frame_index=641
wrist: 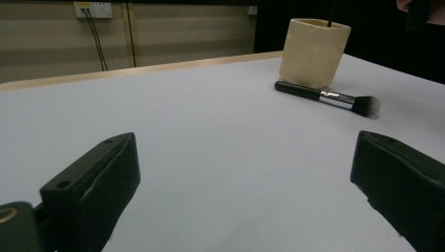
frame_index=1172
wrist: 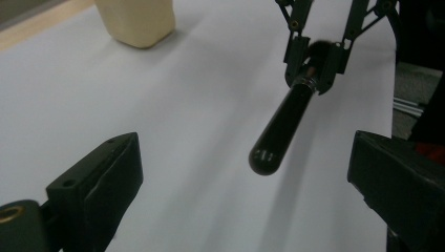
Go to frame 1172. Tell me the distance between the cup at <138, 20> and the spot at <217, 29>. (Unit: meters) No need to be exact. 0.13
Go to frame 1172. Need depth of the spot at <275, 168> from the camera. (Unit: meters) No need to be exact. 0.11
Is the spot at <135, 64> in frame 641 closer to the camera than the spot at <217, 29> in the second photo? nope
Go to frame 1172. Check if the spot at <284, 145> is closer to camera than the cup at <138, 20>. yep
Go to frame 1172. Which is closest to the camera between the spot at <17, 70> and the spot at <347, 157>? spot at <347, 157>
